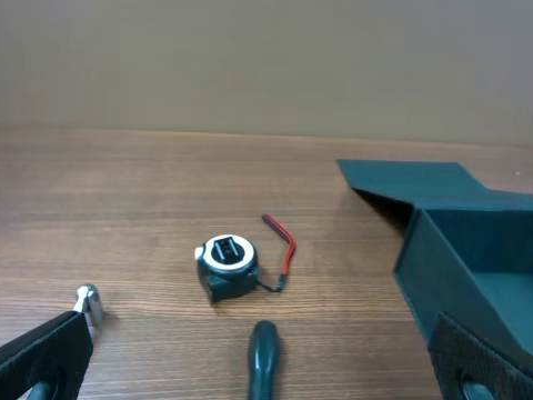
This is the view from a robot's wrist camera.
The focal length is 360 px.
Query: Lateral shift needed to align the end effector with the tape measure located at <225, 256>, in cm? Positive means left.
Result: 3.1
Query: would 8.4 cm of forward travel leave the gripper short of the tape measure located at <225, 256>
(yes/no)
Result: yes
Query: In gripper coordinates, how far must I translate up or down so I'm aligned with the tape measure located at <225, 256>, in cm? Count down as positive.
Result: 10.7
